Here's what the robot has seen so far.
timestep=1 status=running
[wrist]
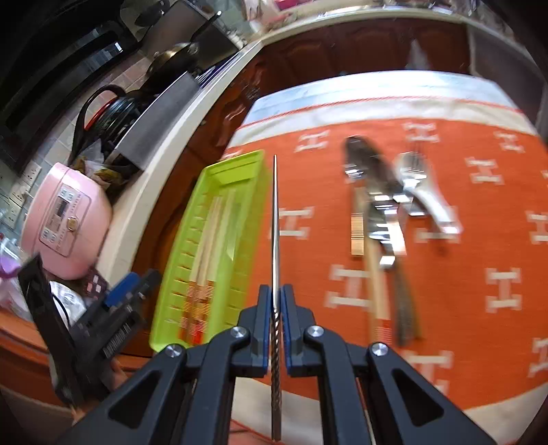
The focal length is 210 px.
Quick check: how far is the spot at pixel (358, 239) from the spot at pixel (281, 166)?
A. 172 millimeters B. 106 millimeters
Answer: A
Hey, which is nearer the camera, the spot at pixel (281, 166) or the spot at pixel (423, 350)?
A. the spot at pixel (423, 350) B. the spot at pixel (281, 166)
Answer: A
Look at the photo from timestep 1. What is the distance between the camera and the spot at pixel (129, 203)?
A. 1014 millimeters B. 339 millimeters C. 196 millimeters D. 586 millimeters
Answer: B
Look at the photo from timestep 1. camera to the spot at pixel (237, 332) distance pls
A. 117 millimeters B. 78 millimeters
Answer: B
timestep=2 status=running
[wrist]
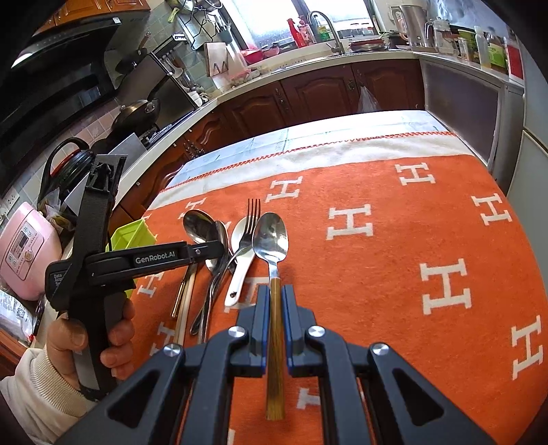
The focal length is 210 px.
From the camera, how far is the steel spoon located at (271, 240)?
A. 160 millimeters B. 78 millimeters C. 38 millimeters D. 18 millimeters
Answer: A
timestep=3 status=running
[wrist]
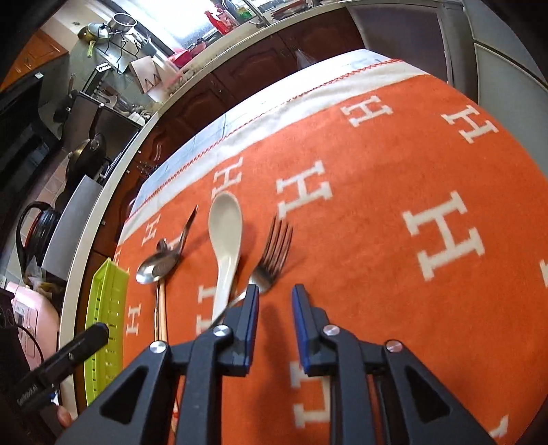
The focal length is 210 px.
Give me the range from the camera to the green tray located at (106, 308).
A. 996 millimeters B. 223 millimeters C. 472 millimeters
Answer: B
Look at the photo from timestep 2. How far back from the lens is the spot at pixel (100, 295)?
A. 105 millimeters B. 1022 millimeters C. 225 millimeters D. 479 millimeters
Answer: A
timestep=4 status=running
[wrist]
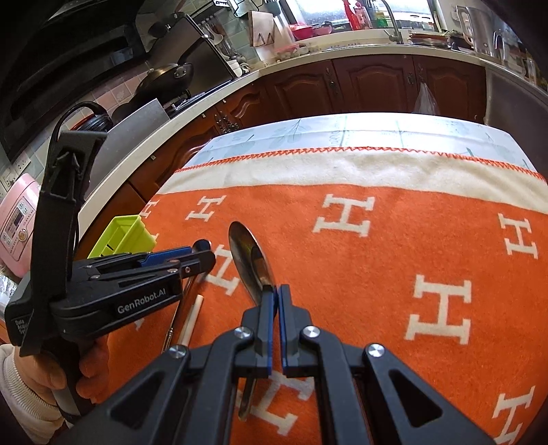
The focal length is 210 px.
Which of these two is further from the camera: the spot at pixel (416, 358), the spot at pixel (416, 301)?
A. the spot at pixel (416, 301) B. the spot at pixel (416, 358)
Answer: A
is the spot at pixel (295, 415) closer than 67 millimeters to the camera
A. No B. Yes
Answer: A
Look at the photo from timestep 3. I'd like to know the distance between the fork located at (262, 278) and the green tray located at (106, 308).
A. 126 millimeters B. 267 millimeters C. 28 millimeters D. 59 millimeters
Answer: B
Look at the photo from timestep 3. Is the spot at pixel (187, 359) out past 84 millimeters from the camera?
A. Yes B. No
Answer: B
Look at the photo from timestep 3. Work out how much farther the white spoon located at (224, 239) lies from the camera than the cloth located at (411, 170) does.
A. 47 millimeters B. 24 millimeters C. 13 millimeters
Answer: A
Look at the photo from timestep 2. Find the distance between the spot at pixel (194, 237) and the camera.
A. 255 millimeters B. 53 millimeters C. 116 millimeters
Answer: A
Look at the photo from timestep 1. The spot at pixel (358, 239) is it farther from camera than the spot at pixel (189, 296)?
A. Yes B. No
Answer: B
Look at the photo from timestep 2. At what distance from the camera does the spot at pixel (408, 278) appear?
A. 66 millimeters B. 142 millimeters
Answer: B
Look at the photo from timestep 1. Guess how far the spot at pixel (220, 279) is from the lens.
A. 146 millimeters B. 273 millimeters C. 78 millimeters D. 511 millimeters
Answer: B
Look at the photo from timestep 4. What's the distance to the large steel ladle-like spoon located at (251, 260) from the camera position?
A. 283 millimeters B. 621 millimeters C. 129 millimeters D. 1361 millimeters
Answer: C
